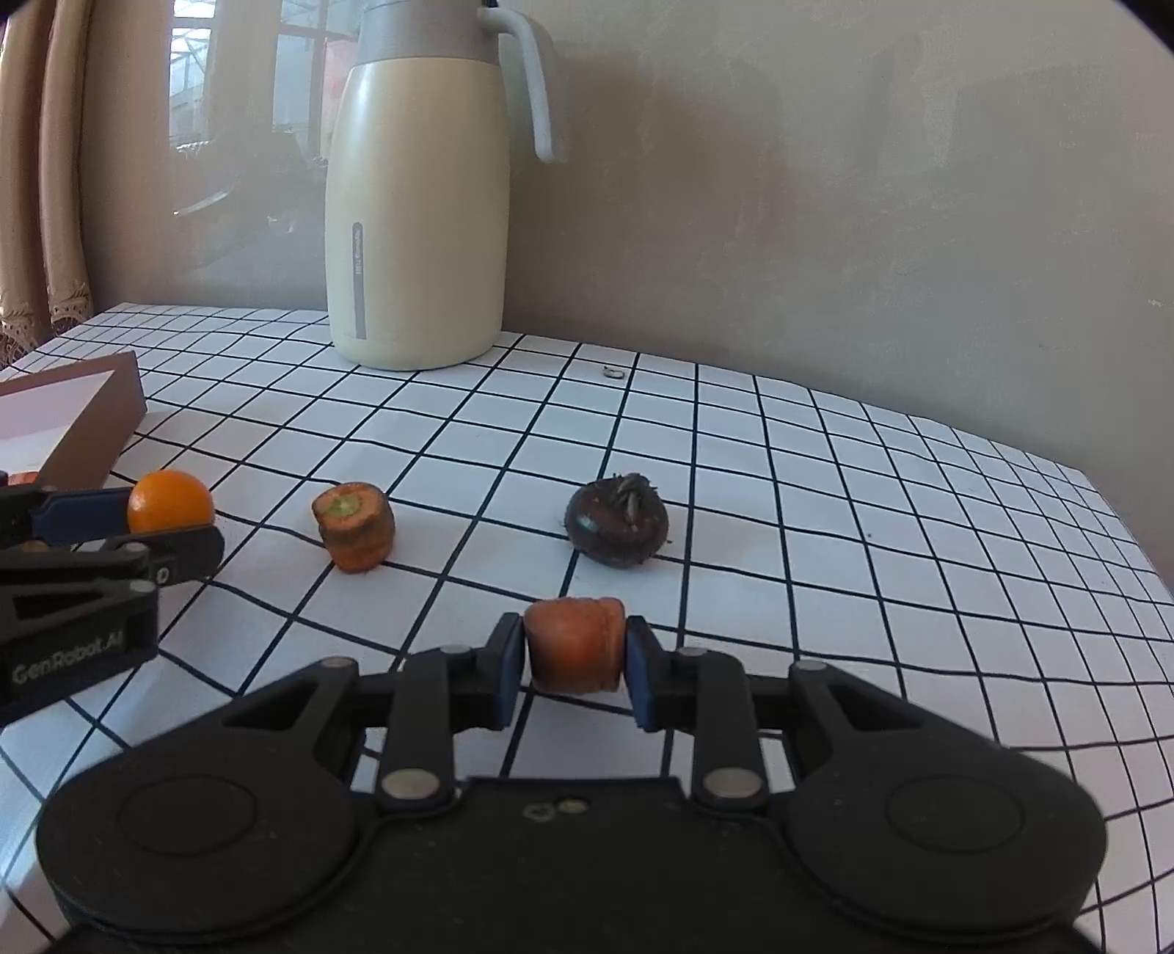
* **the dark round fruit real width:** 42 mm
* **farthest of the carrot chunk and the dark round fruit:** the dark round fruit
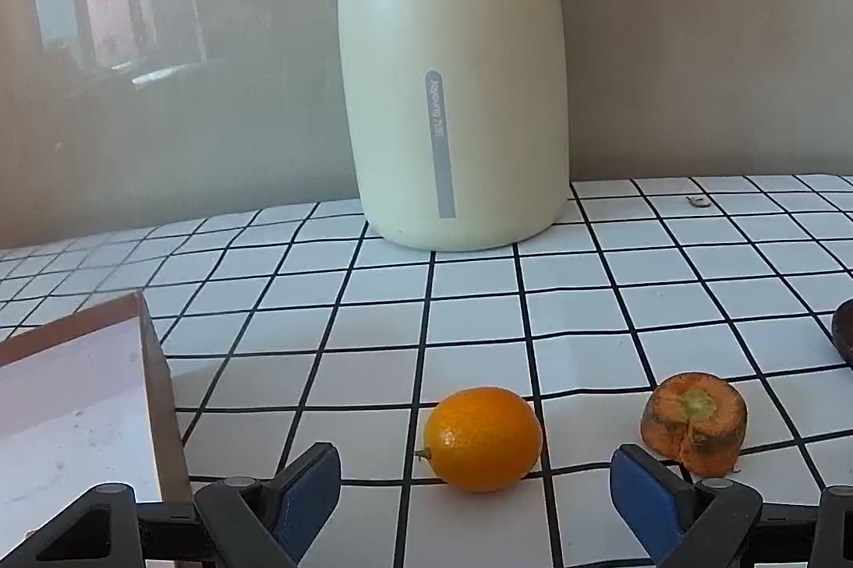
* **the small orange citrus fruit real width:** 38 mm
* **farthest of the small orange citrus fruit and the open cardboard box:** the open cardboard box
